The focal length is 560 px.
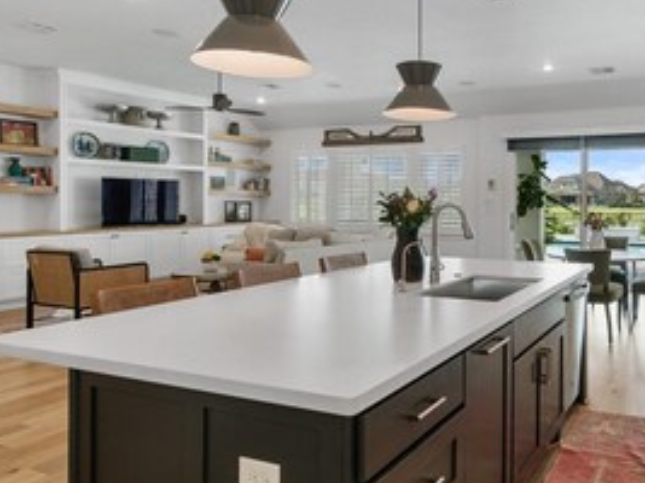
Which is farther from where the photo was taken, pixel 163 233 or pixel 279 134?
pixel 279 134

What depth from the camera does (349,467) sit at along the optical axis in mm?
1265

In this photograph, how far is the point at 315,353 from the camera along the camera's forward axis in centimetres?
155

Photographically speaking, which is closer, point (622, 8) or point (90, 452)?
point (90, 452)

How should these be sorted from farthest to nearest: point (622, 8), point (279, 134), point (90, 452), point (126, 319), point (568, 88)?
1. point (279, 134)
2. point (568, 88)
3. point (622, 8)
4. point (126, 319)
5. point (90, 452)

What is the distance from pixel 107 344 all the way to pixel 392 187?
7.92m

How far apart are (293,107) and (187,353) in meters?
8.13

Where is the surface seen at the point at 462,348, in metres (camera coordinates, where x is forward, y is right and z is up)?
(1.65, 0.43, -0.32)

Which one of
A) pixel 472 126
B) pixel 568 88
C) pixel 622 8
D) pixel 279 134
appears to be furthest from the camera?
pixel 279 134

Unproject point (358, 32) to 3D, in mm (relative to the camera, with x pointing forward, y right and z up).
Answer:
(5024, 368, 1876)

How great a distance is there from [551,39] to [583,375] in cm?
310

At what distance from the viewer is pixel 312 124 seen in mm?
10049

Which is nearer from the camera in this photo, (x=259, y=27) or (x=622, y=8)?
(x=259, y=27)

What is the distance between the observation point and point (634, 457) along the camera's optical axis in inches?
98.6

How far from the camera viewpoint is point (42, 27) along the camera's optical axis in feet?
19.3

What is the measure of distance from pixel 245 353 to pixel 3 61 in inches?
288

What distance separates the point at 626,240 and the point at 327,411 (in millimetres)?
6343

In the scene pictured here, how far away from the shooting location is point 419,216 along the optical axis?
260 centimetres

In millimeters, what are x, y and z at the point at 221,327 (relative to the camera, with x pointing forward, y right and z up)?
(1931, -275, -261)

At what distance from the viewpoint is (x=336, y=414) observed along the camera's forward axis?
1.22 meters

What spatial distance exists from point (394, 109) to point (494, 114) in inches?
205

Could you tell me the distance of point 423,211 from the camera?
2619mm

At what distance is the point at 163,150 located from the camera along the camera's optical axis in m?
9.19
